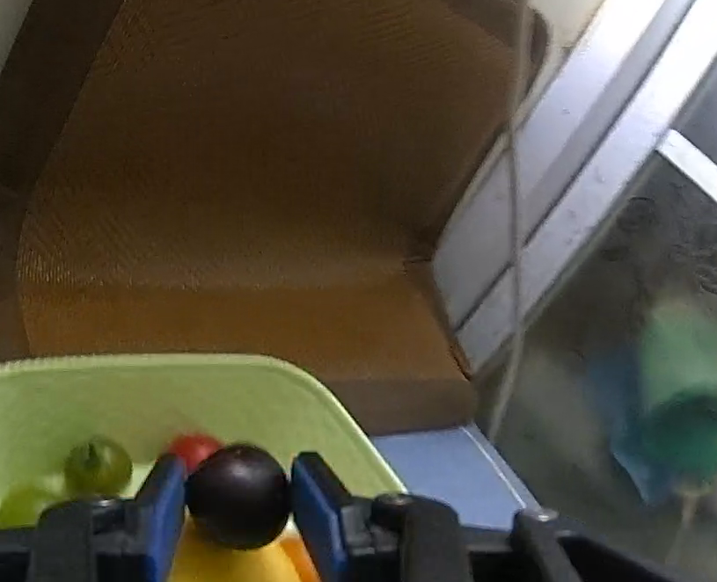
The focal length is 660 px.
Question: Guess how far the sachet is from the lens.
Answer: I don't see the sachet anywhere in the frame.

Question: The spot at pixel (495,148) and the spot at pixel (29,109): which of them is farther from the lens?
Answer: That's the spot at pixel (495,148).

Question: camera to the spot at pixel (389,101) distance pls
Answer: The depth is 40.8cm.

